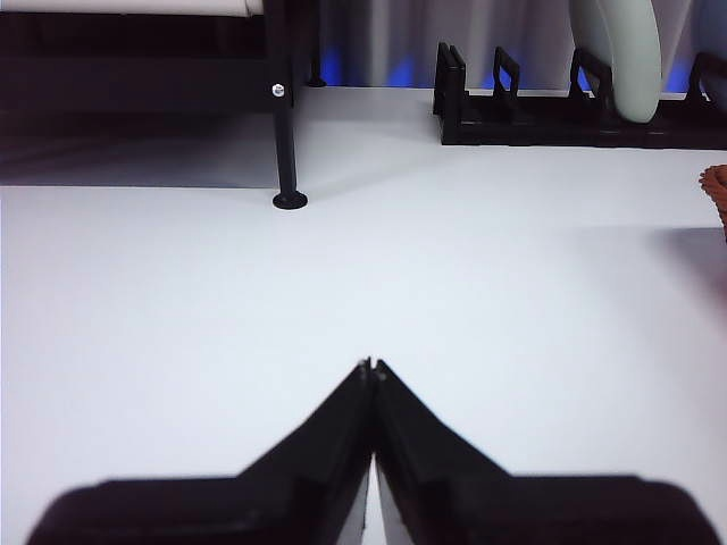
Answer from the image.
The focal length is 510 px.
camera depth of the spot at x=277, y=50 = 36.2 cm
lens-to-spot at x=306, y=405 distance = 26.0 cm
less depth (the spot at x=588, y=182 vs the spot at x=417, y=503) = The spot at x=417, y=503
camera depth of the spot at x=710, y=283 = 35.0 cm
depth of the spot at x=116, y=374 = 27.6 cm
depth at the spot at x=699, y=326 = 31.2 cm
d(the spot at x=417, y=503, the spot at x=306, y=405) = 19.4 cm
